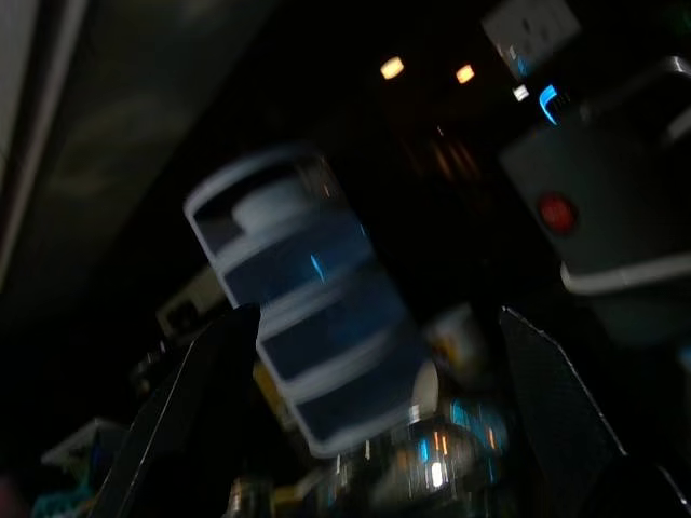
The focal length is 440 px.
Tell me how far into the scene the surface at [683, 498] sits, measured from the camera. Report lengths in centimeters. 6 centimeters
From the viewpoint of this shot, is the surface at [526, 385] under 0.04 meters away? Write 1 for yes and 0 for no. 0
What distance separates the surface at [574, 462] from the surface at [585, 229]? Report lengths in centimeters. 40 centimeters
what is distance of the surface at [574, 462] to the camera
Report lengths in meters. 0.07 meters
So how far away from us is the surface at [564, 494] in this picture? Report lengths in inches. 3 inches
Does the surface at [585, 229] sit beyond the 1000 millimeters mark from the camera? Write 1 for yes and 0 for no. 0
